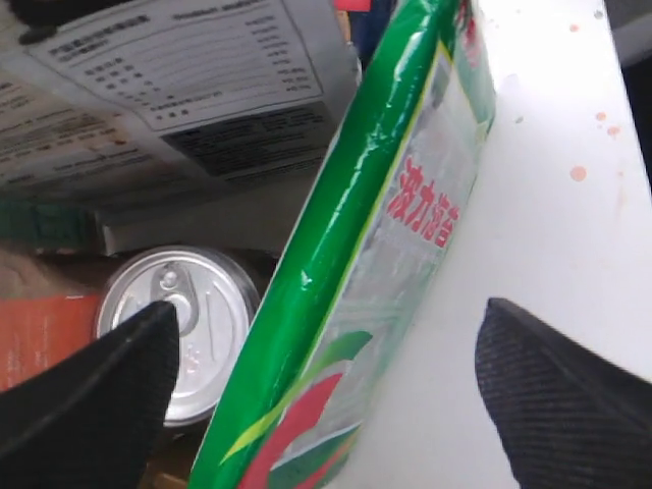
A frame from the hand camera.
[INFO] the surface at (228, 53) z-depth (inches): 7.0
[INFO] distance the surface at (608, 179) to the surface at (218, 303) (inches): 9.3
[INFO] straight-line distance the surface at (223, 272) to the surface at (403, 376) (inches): 6.1
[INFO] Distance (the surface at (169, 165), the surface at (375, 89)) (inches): 5.2
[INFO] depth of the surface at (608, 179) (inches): 11.7
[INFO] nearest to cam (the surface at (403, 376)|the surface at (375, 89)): surface at (375, 89)
